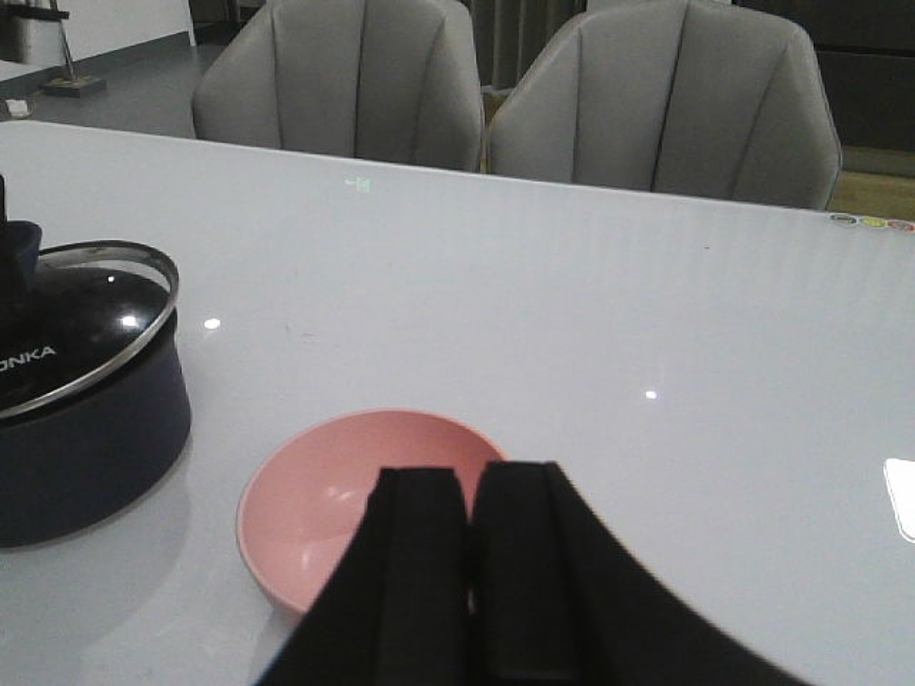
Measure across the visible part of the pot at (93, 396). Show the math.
Physical size ≈ 17.8 cm
Opposite edges: (95, 243), (95, 522)
Size in the image = 522 - 243 = 279 px
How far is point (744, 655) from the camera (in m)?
0.069
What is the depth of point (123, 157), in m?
0.904
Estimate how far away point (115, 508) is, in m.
0.394
